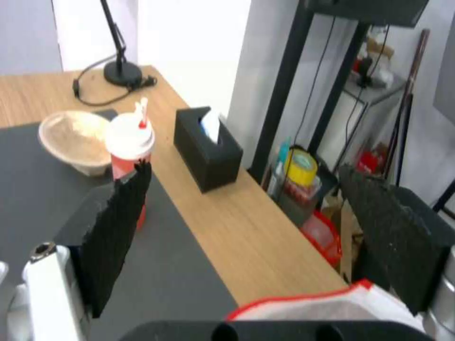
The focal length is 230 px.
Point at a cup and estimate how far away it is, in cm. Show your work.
Location: (130, 141)
Endpoints: (107, 149), (154, 138)
Apparent span = √((154 − 107)² + (149 − 138)²) = 48 px
Real span ≈ 8.5 cm
Depth = focal length × real span / apparent span = 230 × 8.5 / 48 = 40.7 cm
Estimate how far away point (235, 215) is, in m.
0.646
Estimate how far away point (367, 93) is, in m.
1.559
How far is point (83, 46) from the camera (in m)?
1.179
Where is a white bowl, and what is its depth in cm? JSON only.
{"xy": [71, 135], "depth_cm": 61.4}
